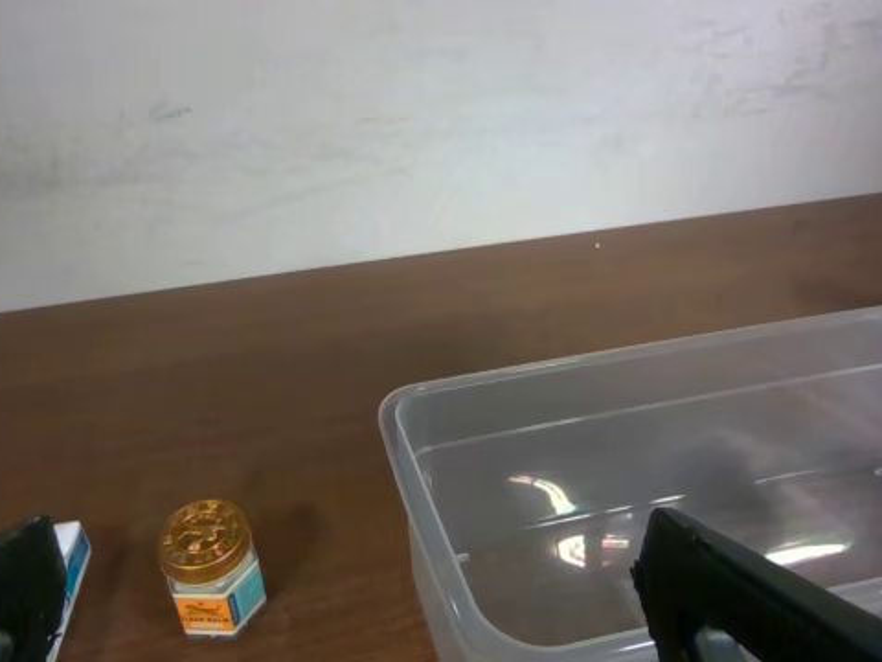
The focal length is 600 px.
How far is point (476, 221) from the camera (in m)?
0.640
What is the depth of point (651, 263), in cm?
59.0
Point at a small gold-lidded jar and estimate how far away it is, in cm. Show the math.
Pixel: (210, 561)
Edge pixels: (168, 580), (255, 558)
Span in pixels = sqrt((255 - 168)^2 + (580 - 558)^2) = 90 px
True span: about 3.7 cm
Distance from the camera = focal length * true span / span in pixels = 600 * 3.7 / 90 = 24.7 cm
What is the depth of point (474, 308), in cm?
53.2
